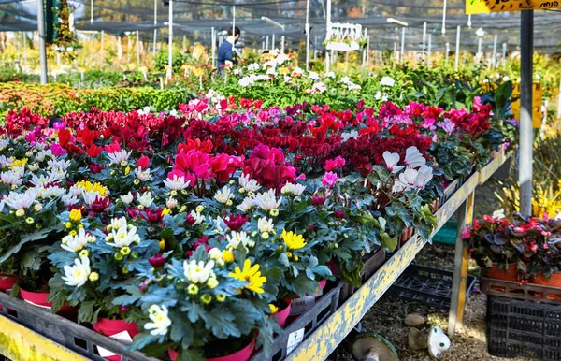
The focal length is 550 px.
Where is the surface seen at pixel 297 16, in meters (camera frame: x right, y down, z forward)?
(0.44, -4.21, 14.10)

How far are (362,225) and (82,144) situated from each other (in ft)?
4.11

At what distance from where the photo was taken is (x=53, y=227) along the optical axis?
1117mm

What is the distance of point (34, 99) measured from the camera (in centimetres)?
468

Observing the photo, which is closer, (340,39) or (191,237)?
(191,237)

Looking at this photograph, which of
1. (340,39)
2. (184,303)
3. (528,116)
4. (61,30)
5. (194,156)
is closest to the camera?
(184,303)

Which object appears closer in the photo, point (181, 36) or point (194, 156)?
point (194, 156)

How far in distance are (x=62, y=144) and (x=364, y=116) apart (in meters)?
1.95

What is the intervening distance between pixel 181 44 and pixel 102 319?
2417 cm

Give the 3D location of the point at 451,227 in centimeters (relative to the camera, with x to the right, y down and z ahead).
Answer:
(135, 37, 435)

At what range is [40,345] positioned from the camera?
3.49 ft

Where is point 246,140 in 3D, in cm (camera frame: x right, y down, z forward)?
(-12, -14, 195)

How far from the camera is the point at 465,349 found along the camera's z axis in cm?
298

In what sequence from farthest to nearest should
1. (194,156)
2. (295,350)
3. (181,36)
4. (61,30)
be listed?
1. (181,36)
2. (61,30)
3. (194,156)
4. (295,350)

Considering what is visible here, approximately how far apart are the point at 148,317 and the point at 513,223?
2456 millimetres

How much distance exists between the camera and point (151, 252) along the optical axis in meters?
1.04

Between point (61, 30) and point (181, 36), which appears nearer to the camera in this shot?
point (61, 30)

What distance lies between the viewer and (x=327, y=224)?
49.8 inches

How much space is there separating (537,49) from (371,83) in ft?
56.0

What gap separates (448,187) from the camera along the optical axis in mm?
2232

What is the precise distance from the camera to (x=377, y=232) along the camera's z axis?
4.71 feet

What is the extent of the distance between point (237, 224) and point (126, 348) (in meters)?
0.34

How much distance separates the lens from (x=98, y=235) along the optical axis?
105 centimetres
